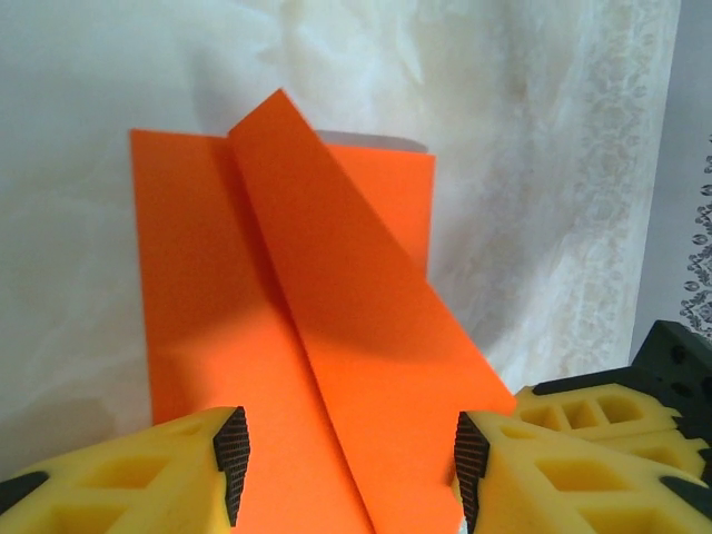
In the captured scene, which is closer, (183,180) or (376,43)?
(183,180)

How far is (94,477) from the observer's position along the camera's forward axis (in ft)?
0.212

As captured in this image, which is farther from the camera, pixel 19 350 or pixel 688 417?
pixel 688 417

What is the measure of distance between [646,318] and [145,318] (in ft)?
2.190

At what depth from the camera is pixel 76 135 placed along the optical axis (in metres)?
0.074

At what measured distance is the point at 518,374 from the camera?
25.2 centimetres

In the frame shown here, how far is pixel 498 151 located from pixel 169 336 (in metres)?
0.157

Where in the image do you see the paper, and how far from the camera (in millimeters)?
[300, 334], 113 millimeters

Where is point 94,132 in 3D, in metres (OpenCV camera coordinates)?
(-0.044, -0.024, 0.076)

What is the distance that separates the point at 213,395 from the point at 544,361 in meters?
0.244

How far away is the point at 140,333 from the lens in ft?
0.286

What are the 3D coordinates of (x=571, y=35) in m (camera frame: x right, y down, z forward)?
(0.120, -0.127, 0.233)

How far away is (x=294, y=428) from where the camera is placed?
12.3 cm

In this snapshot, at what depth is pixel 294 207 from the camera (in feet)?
0.323

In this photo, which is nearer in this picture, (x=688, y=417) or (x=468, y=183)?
(x=688, y=417)

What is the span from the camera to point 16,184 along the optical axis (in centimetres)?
6.9

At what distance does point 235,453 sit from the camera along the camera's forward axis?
0.086 meters

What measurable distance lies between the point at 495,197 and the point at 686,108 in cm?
49.1
